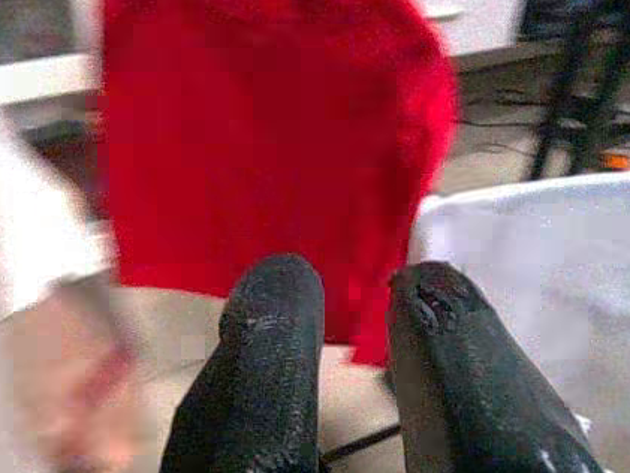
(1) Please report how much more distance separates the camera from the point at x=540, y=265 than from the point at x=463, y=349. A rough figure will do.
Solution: 215 millimeters, approximately.
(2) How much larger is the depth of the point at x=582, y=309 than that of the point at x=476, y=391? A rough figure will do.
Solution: Looks like 215 millimeters.
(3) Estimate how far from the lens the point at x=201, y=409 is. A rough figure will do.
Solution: Close to 65 millimeters.
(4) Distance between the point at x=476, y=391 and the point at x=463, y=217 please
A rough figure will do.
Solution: It comes to 242 millimeters.
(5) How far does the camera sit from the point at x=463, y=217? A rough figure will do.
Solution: Roughly 299 millimeters from the viewpoint.
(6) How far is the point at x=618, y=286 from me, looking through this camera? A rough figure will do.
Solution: It's 269 millimeters away.
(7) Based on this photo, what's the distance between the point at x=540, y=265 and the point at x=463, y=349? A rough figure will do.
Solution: Approximately 232 millimeters.
